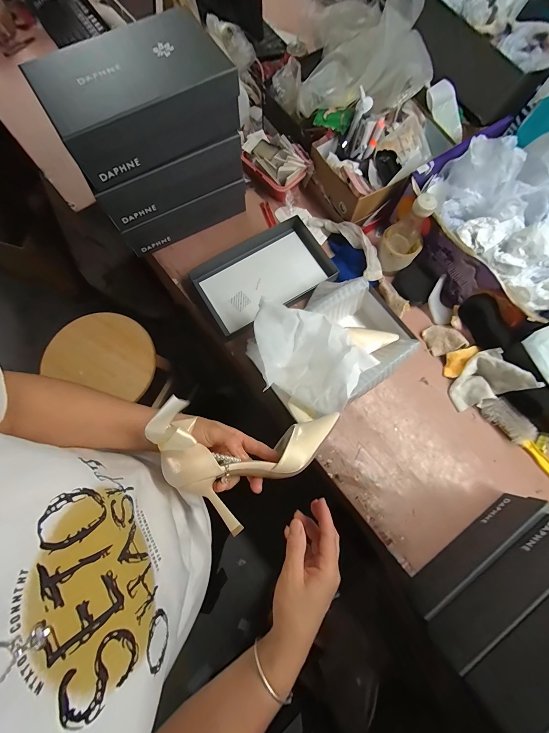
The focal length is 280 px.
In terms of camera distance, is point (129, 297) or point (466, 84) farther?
point (129, 297)

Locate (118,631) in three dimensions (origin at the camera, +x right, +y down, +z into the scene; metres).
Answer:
(-0.113, 0.192, 0.206)

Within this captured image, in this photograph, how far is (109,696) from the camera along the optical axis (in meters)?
0.184

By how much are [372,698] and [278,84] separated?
4.974ft

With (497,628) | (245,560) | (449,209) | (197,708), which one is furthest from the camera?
(245,560)

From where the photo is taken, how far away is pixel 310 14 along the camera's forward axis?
2.401 ft

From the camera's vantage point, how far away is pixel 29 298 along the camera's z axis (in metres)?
1.353

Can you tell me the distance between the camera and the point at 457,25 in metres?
0.593

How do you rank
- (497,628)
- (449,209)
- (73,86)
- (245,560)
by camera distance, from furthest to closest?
(245,560)
(449,209)
(73,86)
(497,628)

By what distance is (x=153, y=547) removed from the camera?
0.967ft

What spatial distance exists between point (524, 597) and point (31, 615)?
1.856 feet

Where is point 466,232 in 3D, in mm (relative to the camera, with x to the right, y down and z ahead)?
(375, -261, 557)

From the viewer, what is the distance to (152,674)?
0.215 meters

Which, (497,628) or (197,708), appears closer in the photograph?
(197,708)

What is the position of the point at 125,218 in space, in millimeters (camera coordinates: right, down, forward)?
(-306, -303, 586)

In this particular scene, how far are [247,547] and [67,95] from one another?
4.563 feet

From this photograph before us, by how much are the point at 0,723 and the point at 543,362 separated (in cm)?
78.7

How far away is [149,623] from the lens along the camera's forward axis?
232 millimetres

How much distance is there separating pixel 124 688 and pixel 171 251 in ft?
2.465

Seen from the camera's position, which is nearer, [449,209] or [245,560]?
[449,209]

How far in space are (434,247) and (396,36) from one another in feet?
1.335

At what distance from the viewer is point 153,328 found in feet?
4.503

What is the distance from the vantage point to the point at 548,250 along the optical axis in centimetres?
52.4
